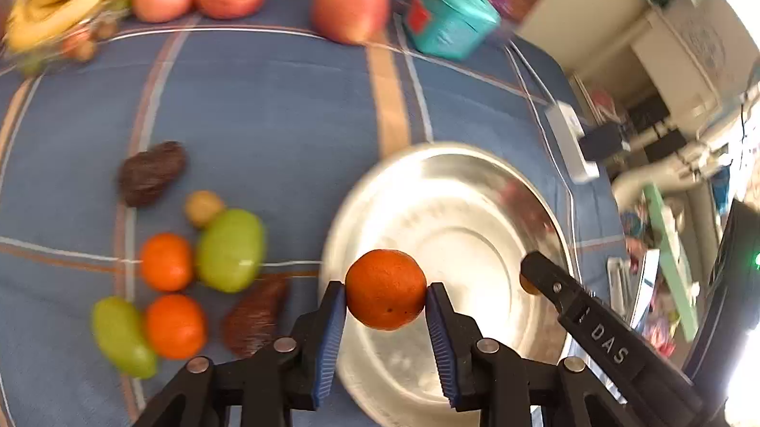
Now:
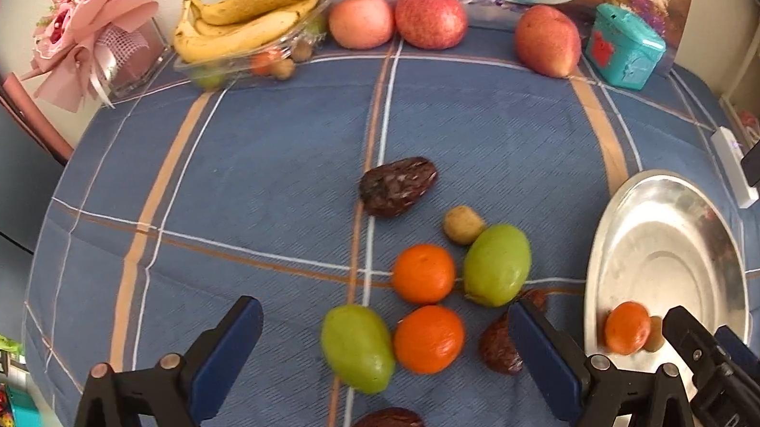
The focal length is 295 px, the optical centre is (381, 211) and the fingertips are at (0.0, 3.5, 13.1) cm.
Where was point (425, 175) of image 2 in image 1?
[171, 163]
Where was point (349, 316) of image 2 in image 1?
[109, 308]
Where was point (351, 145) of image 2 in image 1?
[122, 131]
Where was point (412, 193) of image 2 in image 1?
[158, 182]
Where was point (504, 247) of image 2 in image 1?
[227, 234]
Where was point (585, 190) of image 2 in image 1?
[351, 164]
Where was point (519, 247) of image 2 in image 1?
[246, 233]
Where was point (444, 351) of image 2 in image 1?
[184, 338]
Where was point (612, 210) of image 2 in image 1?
[362, 186]
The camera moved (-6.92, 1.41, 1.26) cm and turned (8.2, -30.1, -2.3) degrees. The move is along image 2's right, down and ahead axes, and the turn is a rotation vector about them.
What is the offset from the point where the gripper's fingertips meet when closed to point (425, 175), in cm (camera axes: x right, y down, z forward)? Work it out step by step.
In image 1: (171, 163)
Lens distortion: too large to triangulate
Depth ~ 19.4 cm
Right of the camera = (x - centre x) * depth / focal length = (425 - 381) * 19.4 / 295 = 2.9 cm
Down from the camera = (y - centre y) * depth / focal length = (175 - 211) * 19.4 / 295 = -2.4 cm
From the fingertips = (right, down, depth) - fingertips = (2.9, -2.4, 19.4) - (0.0, 3.5, 13.1) = (2.9, -5.9, 6.3) cm
Between the fingers? no
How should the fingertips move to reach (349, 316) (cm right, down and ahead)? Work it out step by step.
In image 1: (109, 308)
Lens distortion: too large to triangulate
Depth ~ 14.8 cm
Right of the camera ~ -1.7 cm
Down from the camera ~ 5.5 cm
From the fingertips = (right, down, depth) - fingertips = (-1.7, 5.5, 14.8) - (0.0, 3.5, 13.1) = (-1.7, 2.0, 1.7) cm
Between the fingers? no
